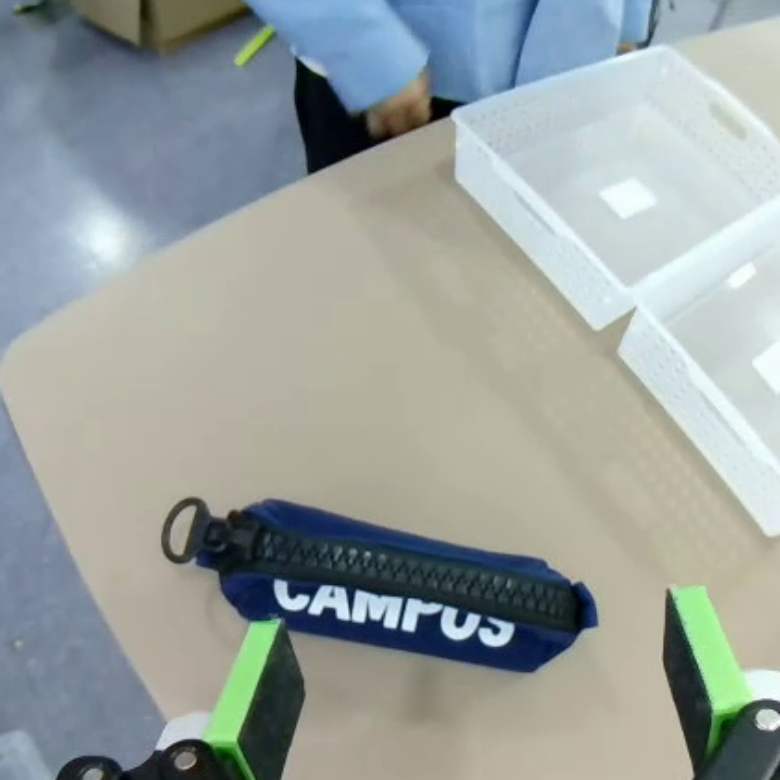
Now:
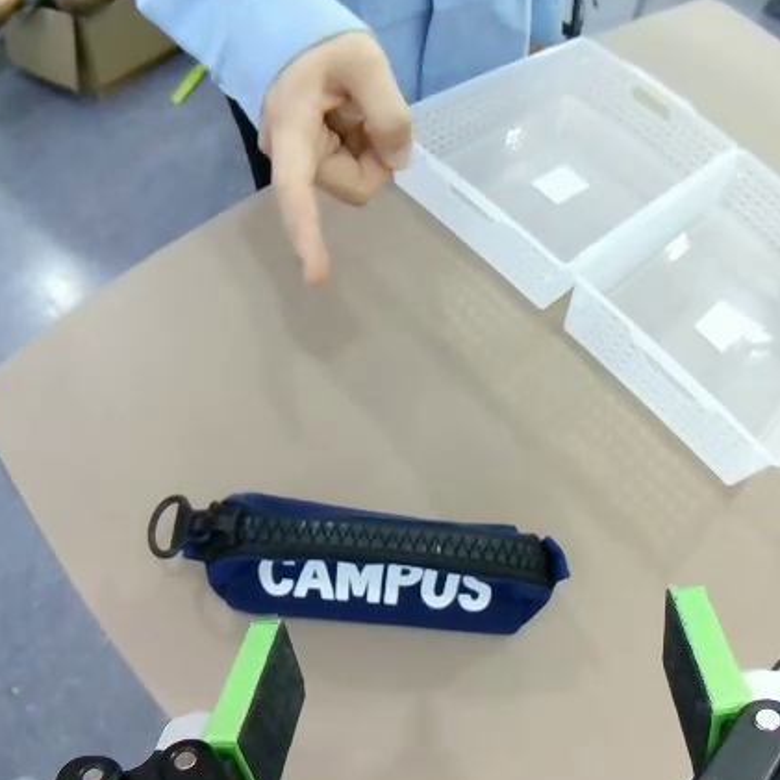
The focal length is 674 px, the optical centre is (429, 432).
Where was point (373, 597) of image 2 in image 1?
[390, 622]
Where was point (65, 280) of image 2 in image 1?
[110, 235]
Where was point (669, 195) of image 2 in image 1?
[741, 224]
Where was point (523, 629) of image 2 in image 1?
[543, 668]
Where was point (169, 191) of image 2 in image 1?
[222, 154]
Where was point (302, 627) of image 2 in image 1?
[314, 643]
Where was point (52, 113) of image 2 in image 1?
[111, 65]
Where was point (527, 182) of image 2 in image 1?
[593, 192]
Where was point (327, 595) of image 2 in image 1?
[342, 615]
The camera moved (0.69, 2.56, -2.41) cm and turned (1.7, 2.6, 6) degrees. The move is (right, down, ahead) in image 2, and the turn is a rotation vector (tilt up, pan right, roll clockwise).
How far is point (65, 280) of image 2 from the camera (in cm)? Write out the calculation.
Match in image 1: (110, 235)
Lens distortion: too large to triangulate
Depth ≈ 157.4 cm
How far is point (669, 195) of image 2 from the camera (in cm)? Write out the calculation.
Match in image 1: (741, 224)
Lens distortion: too large to triangulate
Depth ≈ 54.3 cm
